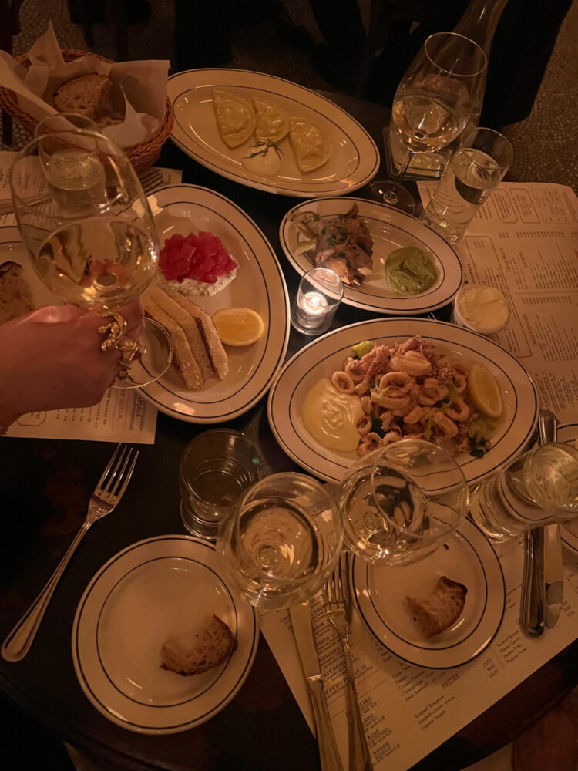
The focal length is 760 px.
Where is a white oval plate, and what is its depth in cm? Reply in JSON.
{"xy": [391, 334], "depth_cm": 79.0}
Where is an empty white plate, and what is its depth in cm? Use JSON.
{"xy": [143, 627], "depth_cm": 61.3}
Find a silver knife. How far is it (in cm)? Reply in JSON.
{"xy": [552, 540], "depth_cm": 70.1}
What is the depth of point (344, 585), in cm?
64.5
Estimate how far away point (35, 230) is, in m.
0.58
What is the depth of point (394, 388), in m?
0.75
